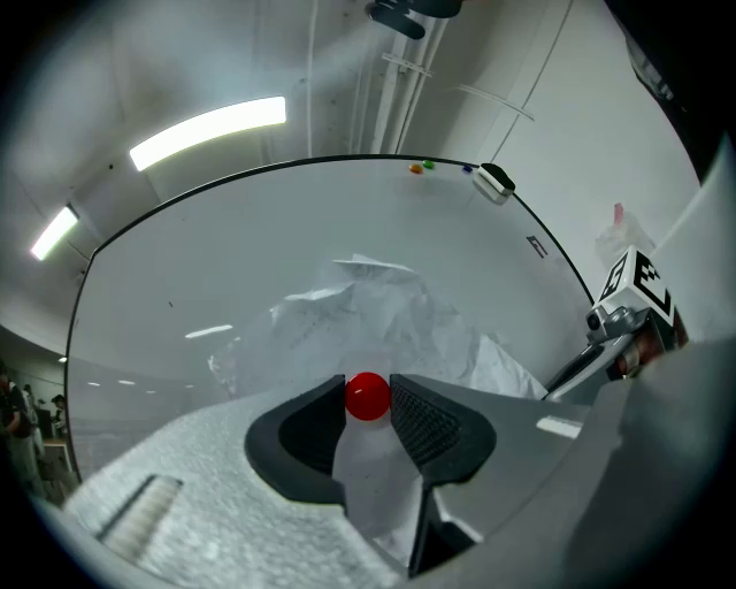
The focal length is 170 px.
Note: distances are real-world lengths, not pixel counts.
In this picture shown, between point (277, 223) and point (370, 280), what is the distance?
0.16 meters

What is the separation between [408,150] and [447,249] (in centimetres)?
203.7

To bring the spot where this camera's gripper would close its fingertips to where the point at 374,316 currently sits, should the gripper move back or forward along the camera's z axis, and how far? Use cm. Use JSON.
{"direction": "forward", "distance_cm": 5.6}

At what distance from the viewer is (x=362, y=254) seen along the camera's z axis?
20.2cm

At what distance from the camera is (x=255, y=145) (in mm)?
1141

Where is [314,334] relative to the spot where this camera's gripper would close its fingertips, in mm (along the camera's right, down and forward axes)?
(-51, -19, 26)

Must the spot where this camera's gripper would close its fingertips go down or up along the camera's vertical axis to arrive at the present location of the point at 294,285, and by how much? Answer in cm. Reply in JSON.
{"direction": "up", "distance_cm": 6.0}

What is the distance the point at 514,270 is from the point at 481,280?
9.0 centimetres

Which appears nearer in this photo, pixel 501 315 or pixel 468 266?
pixel 501 315

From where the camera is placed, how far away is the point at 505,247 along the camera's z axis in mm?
257

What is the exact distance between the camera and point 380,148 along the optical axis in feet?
4.29

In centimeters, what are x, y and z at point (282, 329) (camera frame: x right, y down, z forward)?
(-7.4, 3.3, 14.1)

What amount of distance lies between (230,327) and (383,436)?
17.6 cm

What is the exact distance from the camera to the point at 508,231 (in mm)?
286

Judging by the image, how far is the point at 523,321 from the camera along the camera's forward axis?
7.51 inches

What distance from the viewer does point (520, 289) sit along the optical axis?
21.7cm

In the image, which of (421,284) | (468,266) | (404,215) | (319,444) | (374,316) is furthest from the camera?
(404,215)

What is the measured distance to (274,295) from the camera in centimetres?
16.8

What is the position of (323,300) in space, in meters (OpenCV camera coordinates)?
(-0.043, 0.009, 0.166)

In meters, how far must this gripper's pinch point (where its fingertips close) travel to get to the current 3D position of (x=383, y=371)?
0.04

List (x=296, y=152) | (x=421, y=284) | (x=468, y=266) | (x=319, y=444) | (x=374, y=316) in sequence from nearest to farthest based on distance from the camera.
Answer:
(x=319, y=444) < (x=374, y=316) < (x=421, y=284) < (x=468, y=266) < (x=296, y=152)

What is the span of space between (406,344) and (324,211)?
0.21 metres

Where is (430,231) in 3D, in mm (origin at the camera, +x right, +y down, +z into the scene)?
(94, -89, 243)

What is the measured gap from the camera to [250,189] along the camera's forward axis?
25.4cm

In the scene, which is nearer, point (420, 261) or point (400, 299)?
point (400, 299)

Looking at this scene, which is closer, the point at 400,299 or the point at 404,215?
the point at 400,299

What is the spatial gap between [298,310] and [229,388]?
103 millimetres
